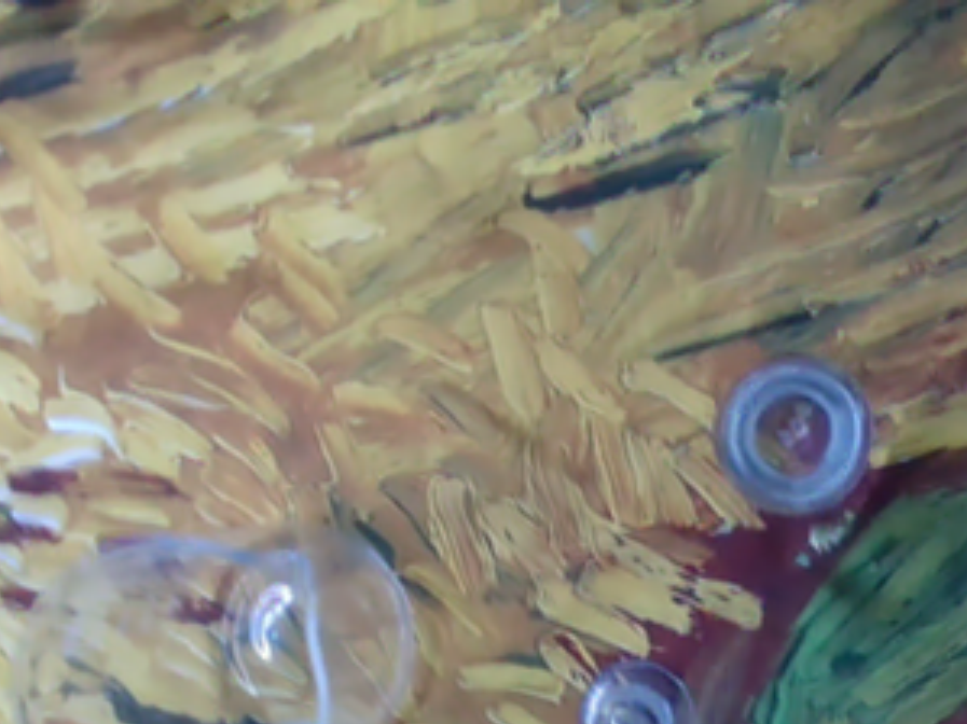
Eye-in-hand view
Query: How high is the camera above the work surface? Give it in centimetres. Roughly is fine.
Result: It's 47 cm up.
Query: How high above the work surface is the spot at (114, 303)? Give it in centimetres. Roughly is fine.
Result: Its height is 0 cm.
